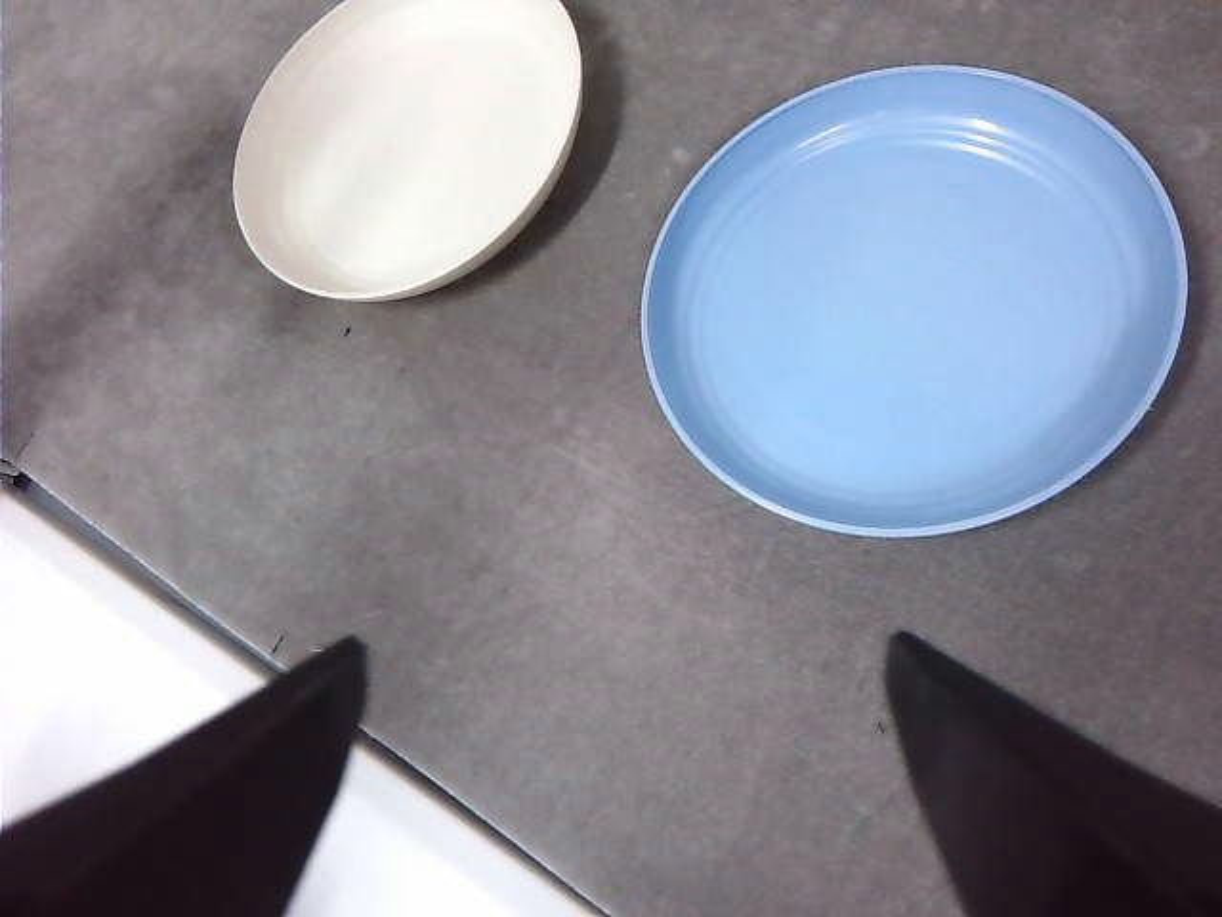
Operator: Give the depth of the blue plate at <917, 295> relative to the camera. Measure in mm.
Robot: It's about 353 mm away.
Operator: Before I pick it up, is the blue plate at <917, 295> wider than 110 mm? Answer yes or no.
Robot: Yes.
